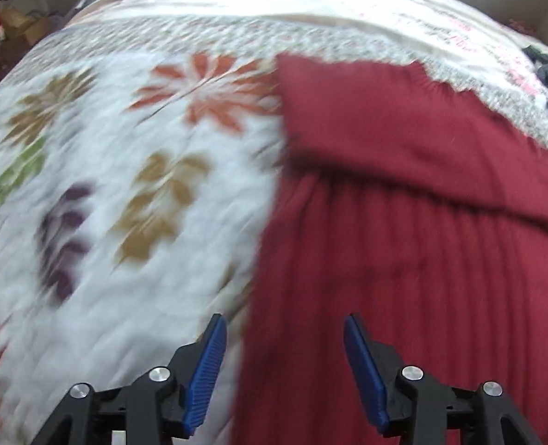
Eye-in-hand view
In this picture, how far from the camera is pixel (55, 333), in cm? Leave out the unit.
11.3
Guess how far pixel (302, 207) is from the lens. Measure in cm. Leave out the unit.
17.7
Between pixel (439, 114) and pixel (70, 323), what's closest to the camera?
pixel (70, 323)
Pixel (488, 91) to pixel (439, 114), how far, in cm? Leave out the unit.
27.0
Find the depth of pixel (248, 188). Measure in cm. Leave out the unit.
19.8
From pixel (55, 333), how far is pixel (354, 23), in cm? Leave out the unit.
56.5
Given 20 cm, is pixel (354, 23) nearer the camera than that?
no
